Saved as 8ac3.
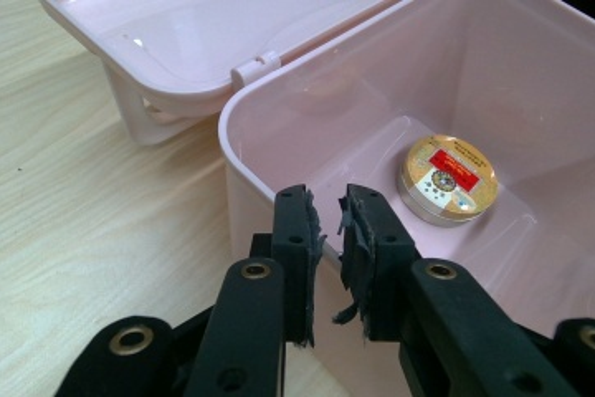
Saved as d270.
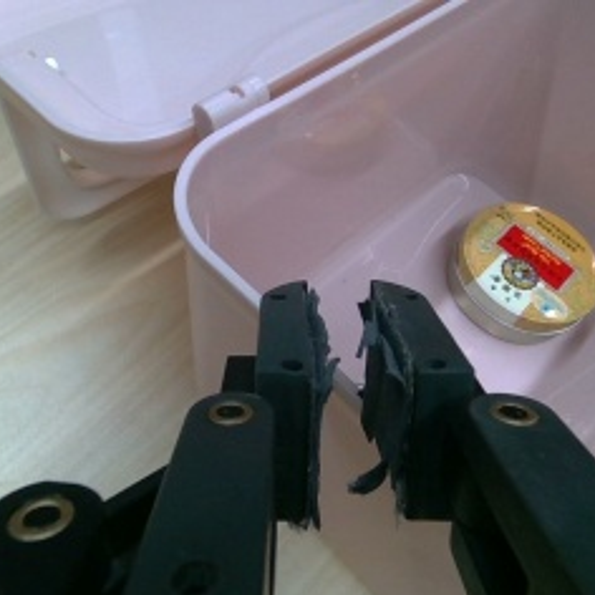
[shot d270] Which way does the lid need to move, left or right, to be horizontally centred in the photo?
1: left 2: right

2

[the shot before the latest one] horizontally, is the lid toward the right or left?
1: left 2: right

1

